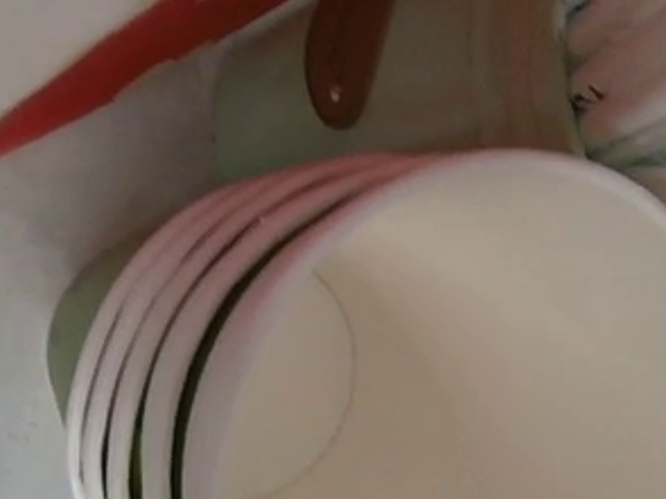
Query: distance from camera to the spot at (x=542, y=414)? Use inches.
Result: Maybe 6.6 in.
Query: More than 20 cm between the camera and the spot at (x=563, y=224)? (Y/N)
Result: N
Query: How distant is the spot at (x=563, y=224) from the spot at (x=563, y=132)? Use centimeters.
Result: Straight line: 1.5 cm.
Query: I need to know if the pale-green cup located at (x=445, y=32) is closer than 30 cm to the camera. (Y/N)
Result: Y
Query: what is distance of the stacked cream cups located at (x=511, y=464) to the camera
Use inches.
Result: It's 6.9 in away.
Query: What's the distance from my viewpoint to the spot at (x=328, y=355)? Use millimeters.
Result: Approximately 215 mm.
